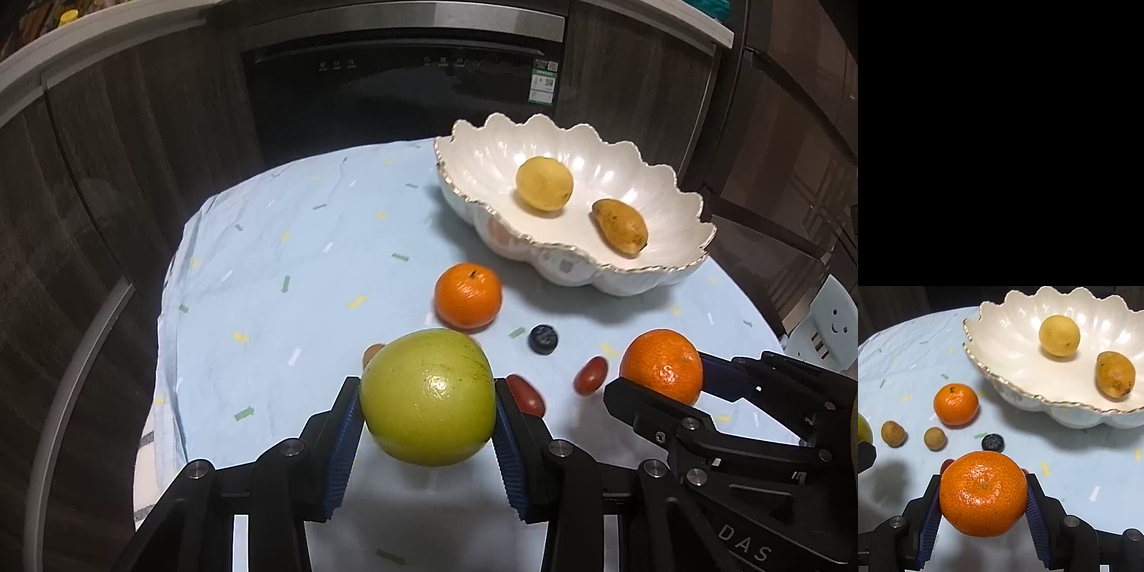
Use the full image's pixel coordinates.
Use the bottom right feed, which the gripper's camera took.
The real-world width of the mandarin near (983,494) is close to 41mm.
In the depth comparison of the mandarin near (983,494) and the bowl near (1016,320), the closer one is the mandarin.
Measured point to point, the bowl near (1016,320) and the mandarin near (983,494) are 286mm apart.
